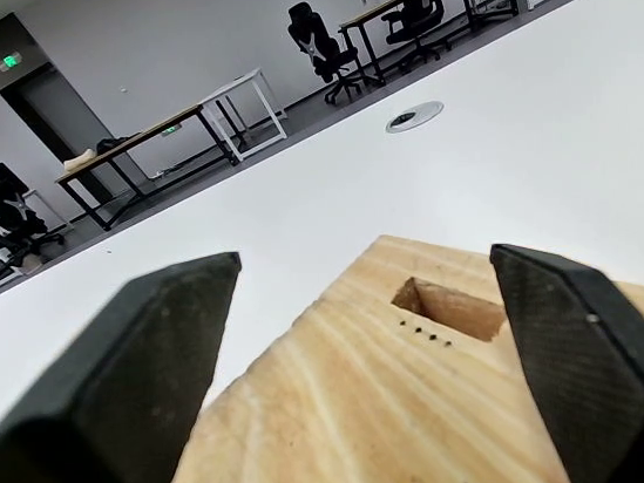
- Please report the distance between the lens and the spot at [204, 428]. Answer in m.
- approx. 0.109 metres
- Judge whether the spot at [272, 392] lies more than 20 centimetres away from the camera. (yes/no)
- no
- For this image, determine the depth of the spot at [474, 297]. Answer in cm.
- approx. 11.4 centimetres
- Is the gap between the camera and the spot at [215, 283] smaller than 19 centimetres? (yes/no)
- yes
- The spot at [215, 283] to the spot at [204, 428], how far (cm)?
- approx. 5.2 centimetres
